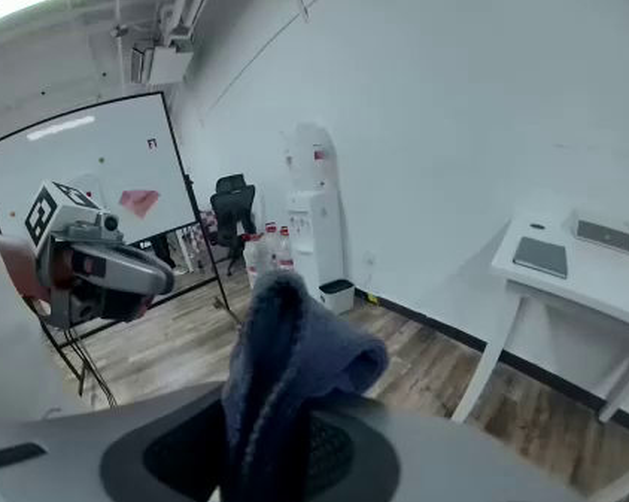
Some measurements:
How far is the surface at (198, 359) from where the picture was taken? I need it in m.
About 1.198 metres.
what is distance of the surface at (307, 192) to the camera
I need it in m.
Estimated at 1.503 metres.
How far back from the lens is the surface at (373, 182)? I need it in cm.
About 136.4 centimetres.
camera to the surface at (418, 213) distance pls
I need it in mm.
The surface at (418, 213) sits about 1221 millimetres away.
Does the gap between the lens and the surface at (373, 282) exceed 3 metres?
No.
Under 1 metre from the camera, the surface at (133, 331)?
No.
